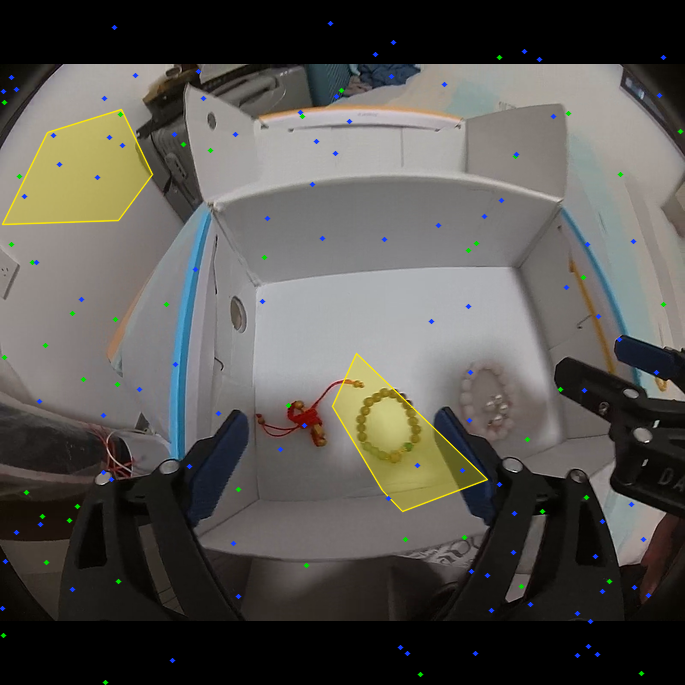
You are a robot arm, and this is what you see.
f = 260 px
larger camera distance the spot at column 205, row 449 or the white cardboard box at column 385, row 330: the white cardboard box at column 385, row 330
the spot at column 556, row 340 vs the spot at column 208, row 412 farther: the spot at column 556, row 340
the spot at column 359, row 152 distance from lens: 32.4 centimetres
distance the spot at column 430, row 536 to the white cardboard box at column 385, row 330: 18.8 centimetres
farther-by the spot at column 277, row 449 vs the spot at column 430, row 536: 11.9 centimetres
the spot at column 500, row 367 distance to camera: 22.7 centimetres
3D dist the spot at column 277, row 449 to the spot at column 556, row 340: 31.3 centimetres
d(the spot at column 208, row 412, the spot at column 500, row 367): 25.6 centimetres
